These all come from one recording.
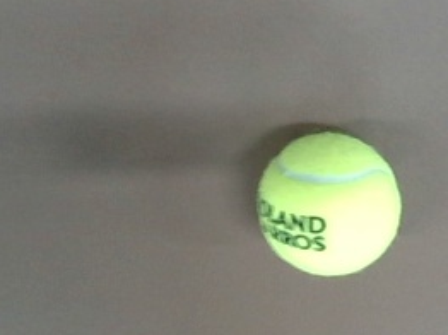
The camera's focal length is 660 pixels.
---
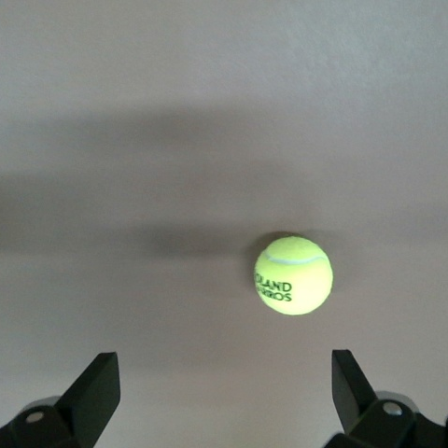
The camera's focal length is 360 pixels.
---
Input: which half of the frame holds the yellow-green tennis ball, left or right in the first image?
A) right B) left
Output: A
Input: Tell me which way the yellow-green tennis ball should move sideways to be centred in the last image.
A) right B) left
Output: B
